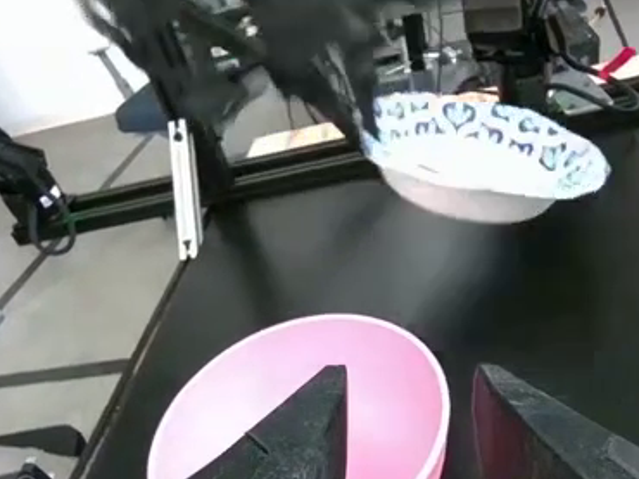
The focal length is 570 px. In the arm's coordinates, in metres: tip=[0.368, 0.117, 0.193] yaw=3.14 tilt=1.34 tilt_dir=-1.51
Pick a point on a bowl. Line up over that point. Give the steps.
Bowl: at (486, 156)
Spot straight below the gripper: below the image
Offset right in the image ~ 0.058 m
Offset up in the image ~ 0.348 m
Image right, in the arm's axes = (cos(yaw), sin(yaw)) = (cos(3.14), sin(3.14)) = (-1.000, 0.002)
Image up, in the arm's axes = (-sin(yaw), cos(yaw)) = (-0.002, -1.000)
Move = offset right * image right + offset up * image up = 0.058 * (-1.000, 0.002) + 0.348 * (-0.002, -1.000) = (-0.059, -0.348) m
Target = tip + move = (0.368, 0.117) + (-0.059, -0.348) = (0.309, -0.231) m
Distance to move = sqrt((-0.059)**2 + (-0.348)**2) = 0.353 m
Lined up already (within 0.02 m)? 0.353 >= 0.02, so no
